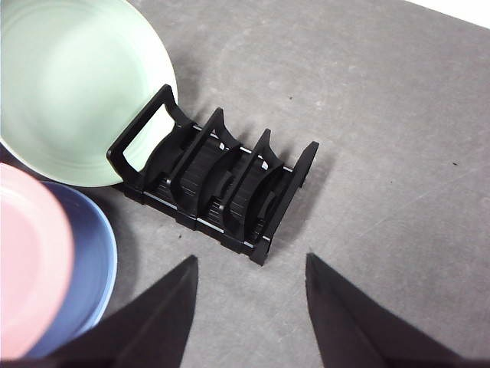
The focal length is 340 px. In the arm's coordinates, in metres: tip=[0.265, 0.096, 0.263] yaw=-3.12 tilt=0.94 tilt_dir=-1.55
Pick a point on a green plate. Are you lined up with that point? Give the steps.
Green plate: at (69, 84)
Where the gripper would land if lowered vertically: (248, 352)
Gap right in the picture ≈ -0.185 m
Gap up in the picture ≈ 0.229 m
Picture right, in the arm's axes = (cos(yaw), sin(yaw)) = (cos(-3.12), sin(-3.12)) = (-1.000, -0.022)
Picture up, in the arm's axes = (-sin(yaw), cos(yaw)) = (0.022, -1.000)
Move = gap right × picture right + gap up × picture up = -0.185 × (-1.000, -0.022) + 0.229 × (0.022, -1.000) = (0.190, -0.225) m
New position = tip + move = (0.265, 0.096) + (0.190, -0.225) = (0.455, -0.129) m
Length of the move = √(0.190² + (-0.225)²) = 0.294 m
Lined up (within 0.02 m)? 0.294 ≥ 0.02, so no
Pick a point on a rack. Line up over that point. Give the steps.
Rack: at (217, 188)
Where the gripper would land if lowered vertically: (248, 352)
Gap right in the picture ≈ -0.038 m
Gap up in the picture ≈ 0.162 m
Picture right, in the arm's axes = (cos(yaw), sin(yaw)) = (cos(-3.12), sin(-3.12)) = (-1.000, -0.022)
Picture up, in the arm's axes = (-sin(yaw), cos(yaw)) = (0.022, -1.000)
Move = gap right × picture right + gap up × picture up = -0.038 × (-1.000, -0.022) + 0.162 × (0.022, -1.000) = (0.042, -0.161) m
New position = tip + move = (0.265, 0.096) + (0.042, -0.161) = (0.307, -0.065) m
Length of the move = √(0.042² + (-0.161)²) = 0.166 m
Lined up already (within 0.02 m)? 0.166 ≥ 0.02, so no
